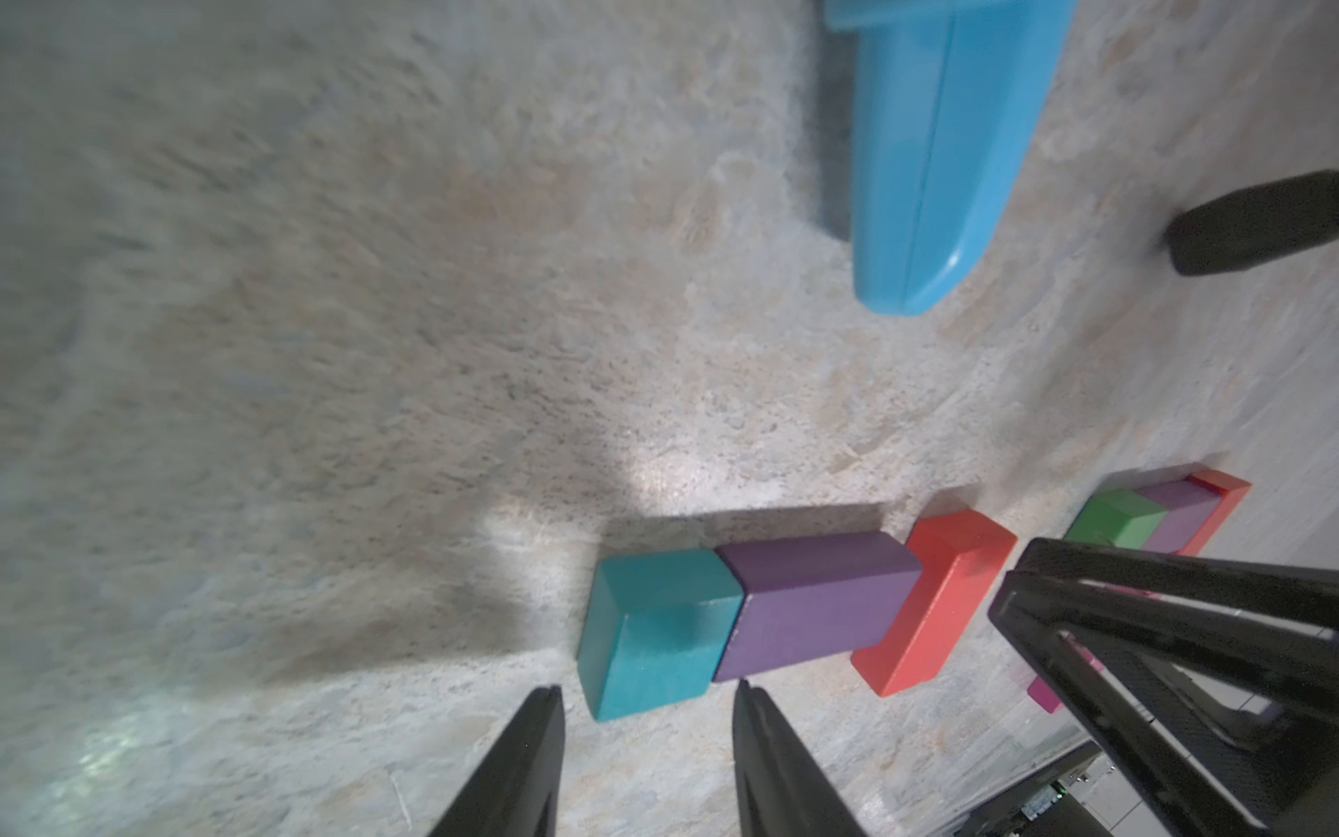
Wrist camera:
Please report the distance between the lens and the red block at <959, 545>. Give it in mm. Around 132mm.
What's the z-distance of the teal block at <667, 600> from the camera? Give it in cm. It's 9.2cm away.
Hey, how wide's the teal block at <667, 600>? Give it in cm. roughly 3.3cm
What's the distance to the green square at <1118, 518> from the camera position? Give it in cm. It's 18.0cm away.
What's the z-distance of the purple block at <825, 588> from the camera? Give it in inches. Maybe 4.3in.
